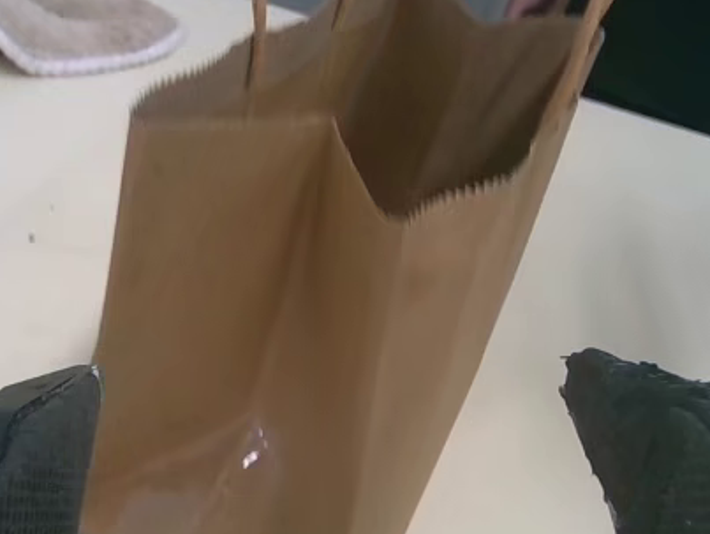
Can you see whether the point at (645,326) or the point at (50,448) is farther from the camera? the point at (645,326)
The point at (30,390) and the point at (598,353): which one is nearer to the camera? the point at (30,390)
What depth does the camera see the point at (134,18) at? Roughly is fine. about 56 centimetres
